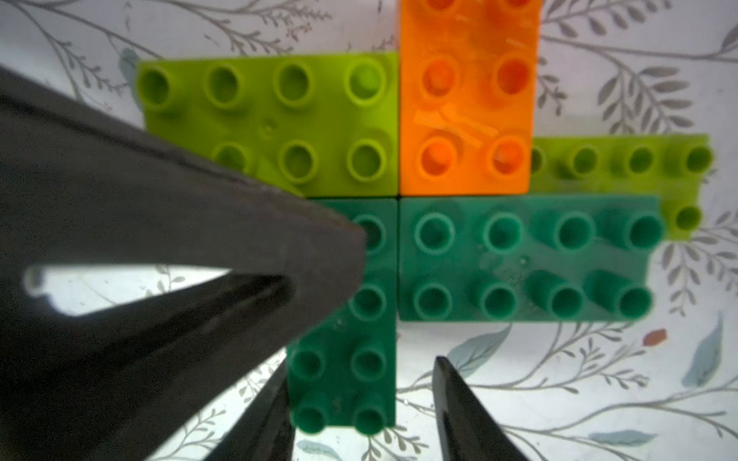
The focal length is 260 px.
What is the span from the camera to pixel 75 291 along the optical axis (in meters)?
0.114

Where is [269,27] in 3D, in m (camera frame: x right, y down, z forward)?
(-0.036, -0.068, 0.095)

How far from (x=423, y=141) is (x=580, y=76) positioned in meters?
0.072

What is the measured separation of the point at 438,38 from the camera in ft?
0.224

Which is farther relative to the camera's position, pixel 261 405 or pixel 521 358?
pixel 521 358

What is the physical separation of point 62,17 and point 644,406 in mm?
281

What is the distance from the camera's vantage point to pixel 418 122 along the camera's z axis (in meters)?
0.072

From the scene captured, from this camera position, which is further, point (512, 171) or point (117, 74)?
point (117, 74)

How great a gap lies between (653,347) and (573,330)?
0.114ft

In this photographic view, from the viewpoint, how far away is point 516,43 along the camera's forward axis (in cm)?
6.8

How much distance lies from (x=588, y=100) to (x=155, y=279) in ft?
0.612

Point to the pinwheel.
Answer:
(435, 254)

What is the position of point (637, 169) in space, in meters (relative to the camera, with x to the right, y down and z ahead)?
(0.088, -0.017, 0.084)

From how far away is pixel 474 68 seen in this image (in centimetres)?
6.9

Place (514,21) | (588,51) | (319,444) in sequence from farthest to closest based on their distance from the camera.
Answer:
(319,444) > (588,51) > (514,21)

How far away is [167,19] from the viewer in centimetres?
9.6

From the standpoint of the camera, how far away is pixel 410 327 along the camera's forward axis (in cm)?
11.1

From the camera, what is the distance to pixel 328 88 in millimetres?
70
